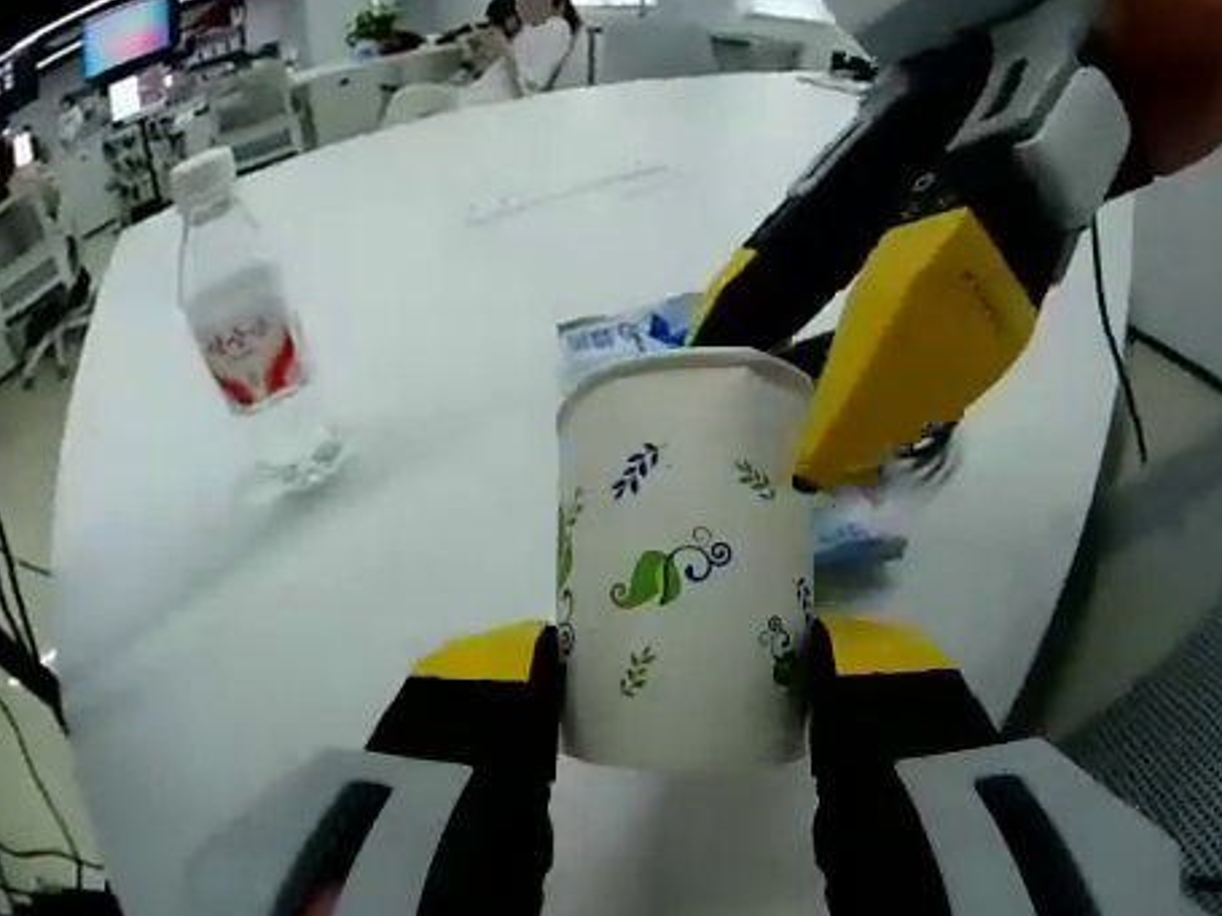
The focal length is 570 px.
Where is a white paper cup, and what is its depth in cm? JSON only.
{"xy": [686, 554], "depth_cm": 10.0}
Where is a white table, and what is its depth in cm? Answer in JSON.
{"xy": [449, 404], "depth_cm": 31.9}
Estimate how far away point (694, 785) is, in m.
0.16
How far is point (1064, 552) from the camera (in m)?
0.24
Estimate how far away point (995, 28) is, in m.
0.11
